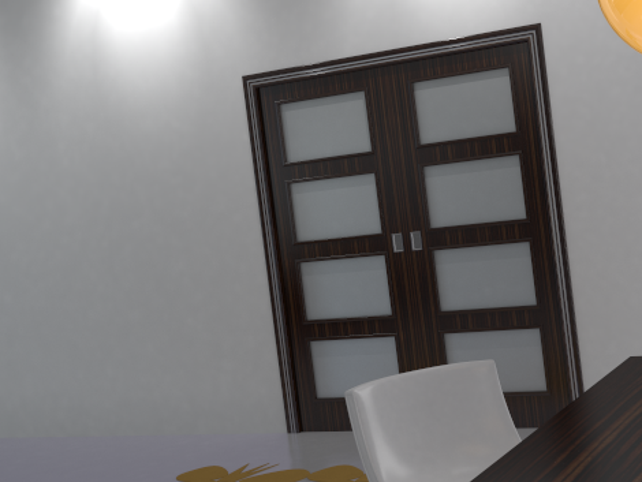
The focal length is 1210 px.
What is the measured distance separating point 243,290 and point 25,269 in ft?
5.34

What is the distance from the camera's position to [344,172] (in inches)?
262

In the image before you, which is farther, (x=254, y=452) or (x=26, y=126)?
(x=26, y=126)

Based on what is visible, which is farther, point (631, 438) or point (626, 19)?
point (631, 438)

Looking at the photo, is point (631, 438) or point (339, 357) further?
point (339, 357)

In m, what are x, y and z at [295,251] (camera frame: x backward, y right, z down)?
(-6.86, -0.14, 0.06)

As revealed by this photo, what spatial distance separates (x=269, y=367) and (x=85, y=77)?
83.2 inches

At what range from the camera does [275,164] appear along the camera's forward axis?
6.86 metres

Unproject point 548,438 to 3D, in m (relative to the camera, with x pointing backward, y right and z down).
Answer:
(-2.66, 0.50, 0.43)

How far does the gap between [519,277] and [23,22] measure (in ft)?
11.6

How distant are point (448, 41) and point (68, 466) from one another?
3.15 metres

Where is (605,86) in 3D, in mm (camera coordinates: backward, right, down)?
(-5936, 1399, -758)

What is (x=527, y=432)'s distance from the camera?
6.23 meters

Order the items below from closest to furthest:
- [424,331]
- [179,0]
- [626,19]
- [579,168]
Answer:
[626,19] < [579,168] < [424,331] < [179,0]

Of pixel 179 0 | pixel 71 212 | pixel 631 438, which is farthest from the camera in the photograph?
pixel 71 212

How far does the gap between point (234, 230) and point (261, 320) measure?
0.54m

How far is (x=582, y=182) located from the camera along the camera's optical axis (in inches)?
238

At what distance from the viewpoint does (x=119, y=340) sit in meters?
7.47

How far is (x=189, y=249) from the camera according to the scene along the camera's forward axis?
23.5ft

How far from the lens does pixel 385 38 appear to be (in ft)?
21.2

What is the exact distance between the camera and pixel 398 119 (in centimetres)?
649

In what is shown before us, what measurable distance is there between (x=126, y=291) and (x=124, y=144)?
900 mm

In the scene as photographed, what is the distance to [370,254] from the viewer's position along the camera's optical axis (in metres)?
6.63
